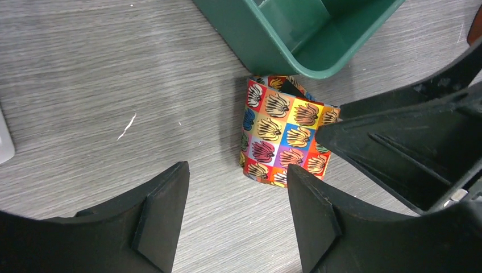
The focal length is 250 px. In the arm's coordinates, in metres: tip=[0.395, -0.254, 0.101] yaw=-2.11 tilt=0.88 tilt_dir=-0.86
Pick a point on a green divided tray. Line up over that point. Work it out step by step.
Green divided tray: pixel (290, 37)
Going straight down, the gripper lands at: (205, 152)
Gap right in the picture: about 0.083 m
Gap up in the picture: about 0.113 m
Picture right, in the arm's axes = (cos(yaw), sin(yaw)) = (cos(-2.11), sin(-2.11)) = (-0.513, -0.858)
Picture up, in the arm's axes = (-sin(yaw), cos(yaw)) = (0.858, -0.513)
Move = gap right * picture right + gap up * picture up = 0.083 * (-0.513, -0.858) + 0.113 * (0.858, -0.513) = (0.054, -0.129) m
Target = tip + move = (0.395, -0.254) + (0.054, -0.129) = (0.449, -0.383) m
Distance to move = sqrt(0.054^2 + (-0.129)^2) = 0.140 m
Lined up to begin with (within 0.02 m)? 0.140 >= 0.02, so no
